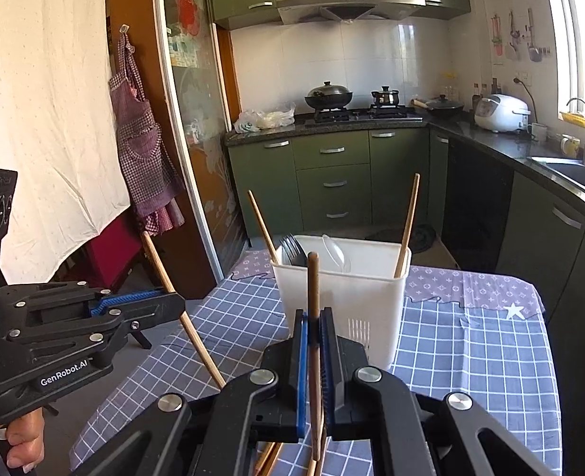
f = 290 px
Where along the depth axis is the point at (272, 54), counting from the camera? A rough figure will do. about 1.91 m
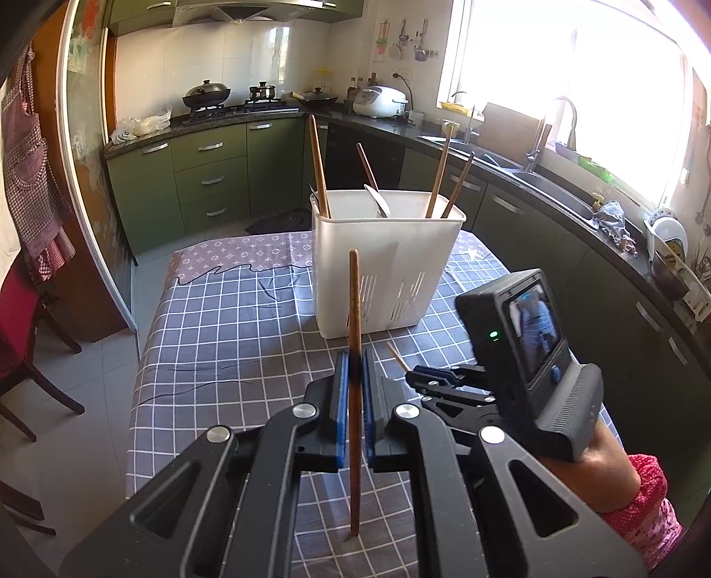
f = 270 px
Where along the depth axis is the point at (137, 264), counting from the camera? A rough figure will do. about 1.40 m
